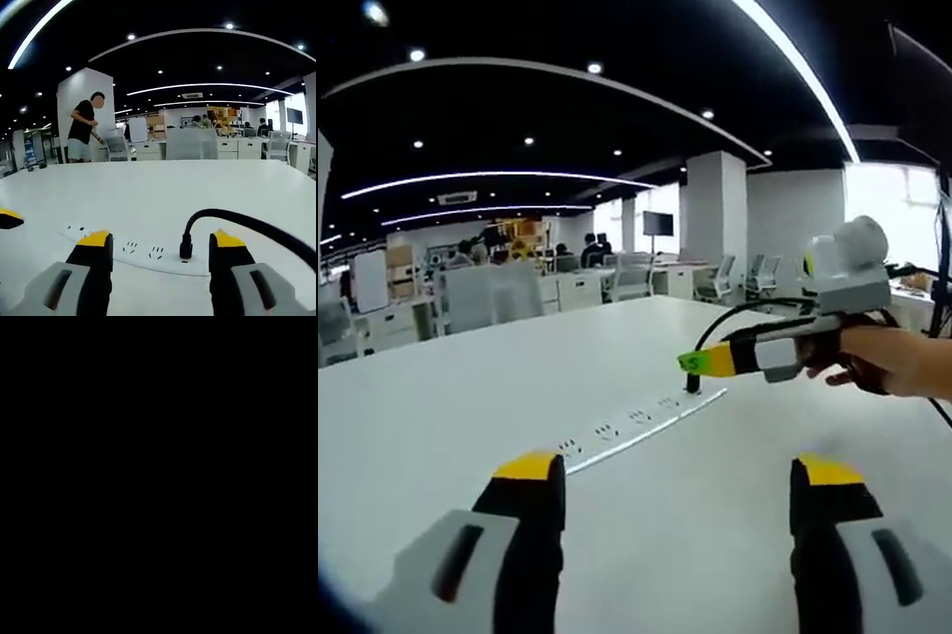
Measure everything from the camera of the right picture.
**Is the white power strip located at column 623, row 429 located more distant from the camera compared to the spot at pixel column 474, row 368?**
No.

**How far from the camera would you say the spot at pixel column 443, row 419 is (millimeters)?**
271 millimeters.

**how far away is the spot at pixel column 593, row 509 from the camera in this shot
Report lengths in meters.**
0.167 meters.

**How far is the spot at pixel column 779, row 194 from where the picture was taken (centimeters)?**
412.7 centimeters.

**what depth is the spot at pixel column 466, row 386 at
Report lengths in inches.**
14.2 inches.

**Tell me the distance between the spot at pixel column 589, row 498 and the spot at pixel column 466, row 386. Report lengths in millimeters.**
289 millimeters.

